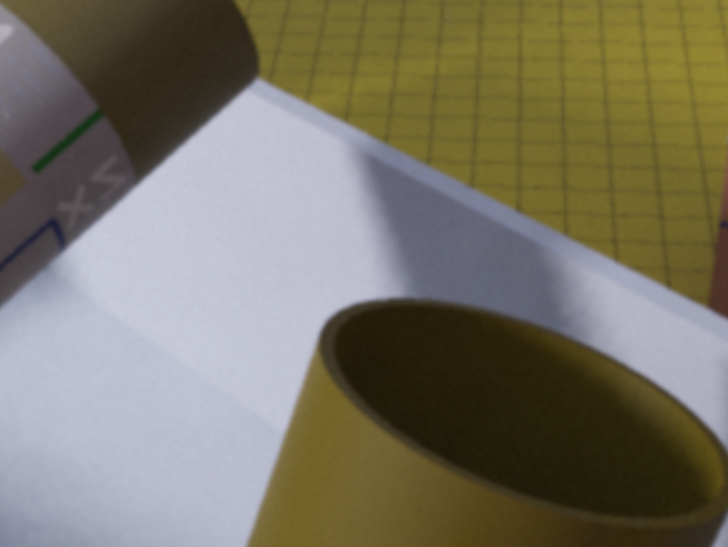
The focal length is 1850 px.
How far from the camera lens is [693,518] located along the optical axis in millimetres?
338

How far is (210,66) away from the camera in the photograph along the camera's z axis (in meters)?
0.41

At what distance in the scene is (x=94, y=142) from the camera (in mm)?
401

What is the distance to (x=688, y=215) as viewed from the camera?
69.2cm

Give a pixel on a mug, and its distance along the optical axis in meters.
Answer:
(467,545), 0.326 meters

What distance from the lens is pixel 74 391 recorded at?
59.8 cm
